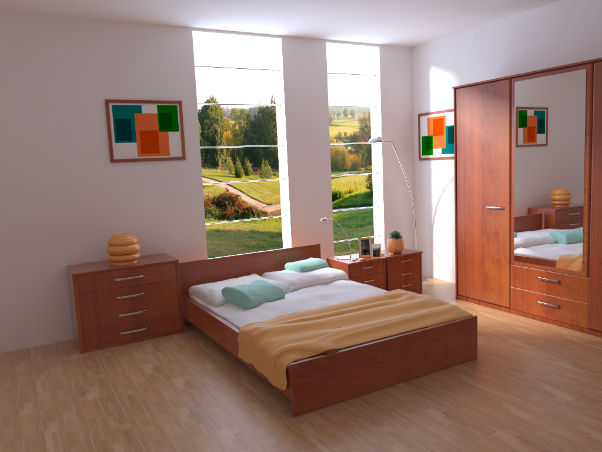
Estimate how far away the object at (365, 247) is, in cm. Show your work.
Edge pixels: (365, 237), (365, 257)
Physical size: about 20.1 cm
Size in pixels = 257 - 237 = 20 px
Focal length: about 520 px
Distance = focal length * physical size / size in pixels = 520 * 20.1 / 20 = 522.6 cm
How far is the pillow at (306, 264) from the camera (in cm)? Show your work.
Edge pixels: (285, 269), (326, 261)
Physical size: about 38.5 cm
Size in pixels = sqrt((326 - 285)^2 + (269 - 261)^2) = 42 px
Distance = focal length * physical size / size in pixels = 520 * 38.5 / 42 = 476.7 cm
